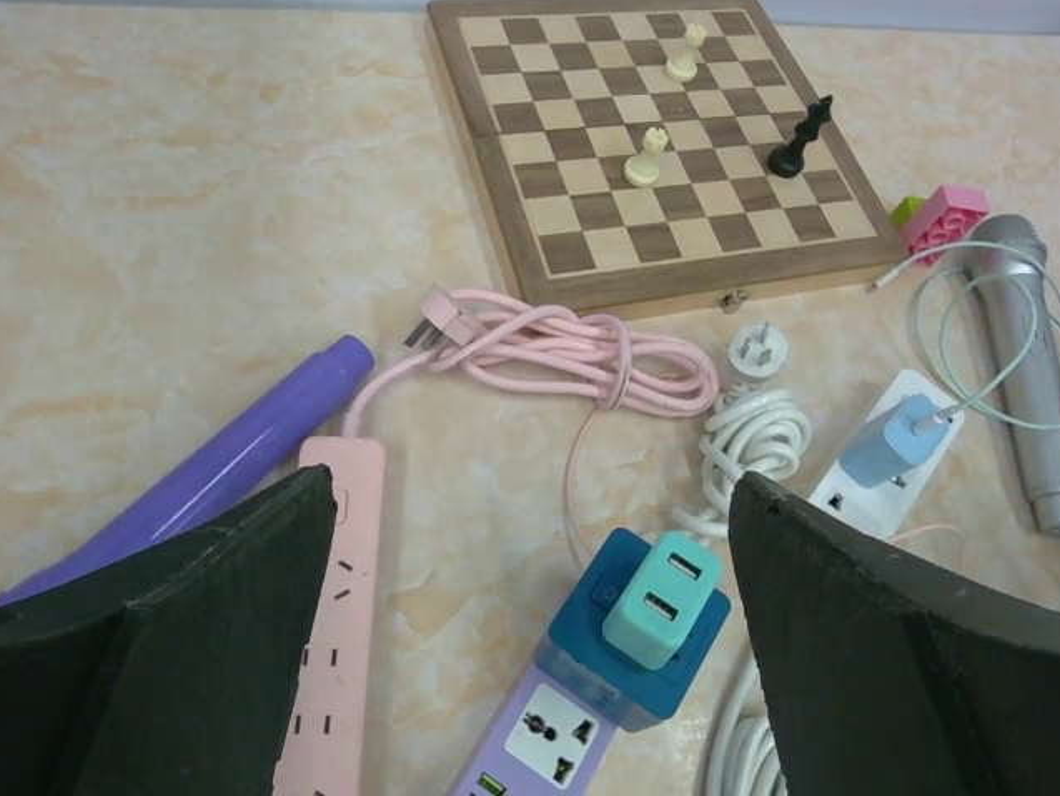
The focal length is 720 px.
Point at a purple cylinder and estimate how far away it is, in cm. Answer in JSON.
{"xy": [220, 472], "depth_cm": 35.0}
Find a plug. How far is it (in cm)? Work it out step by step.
Location: (656, 611)
Edge pixels: (628, 655), (700, 547)
Size in pixels = √((700 − 628)² + (655 − 547)²) = 130 px
Real size ≈ 4.7 cm
Distance from the camera = focal length × real size / size in pixels = 720 × 4.7 / 130 = 26.0 cm
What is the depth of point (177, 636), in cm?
8.5
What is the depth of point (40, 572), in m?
0.313
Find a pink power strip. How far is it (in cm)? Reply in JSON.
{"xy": [338, 725], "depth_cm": 31.3}
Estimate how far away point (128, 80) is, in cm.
49.4
